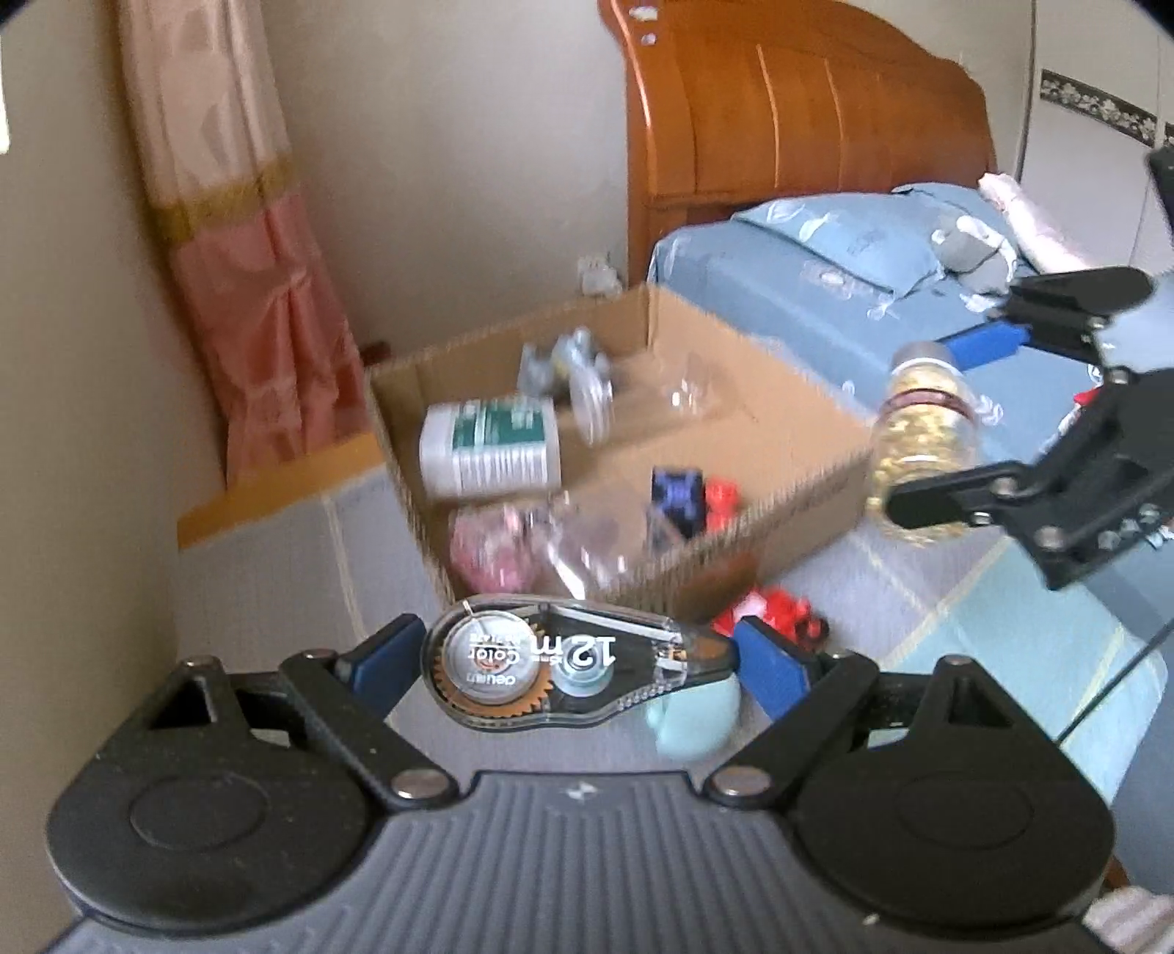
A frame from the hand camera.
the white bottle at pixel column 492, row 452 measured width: 0.083 m
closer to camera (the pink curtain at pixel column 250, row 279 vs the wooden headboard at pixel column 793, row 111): the pink curtain
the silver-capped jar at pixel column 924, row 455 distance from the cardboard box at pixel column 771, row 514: 0.099 m
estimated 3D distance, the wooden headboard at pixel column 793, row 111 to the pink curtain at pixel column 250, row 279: 1.244 m
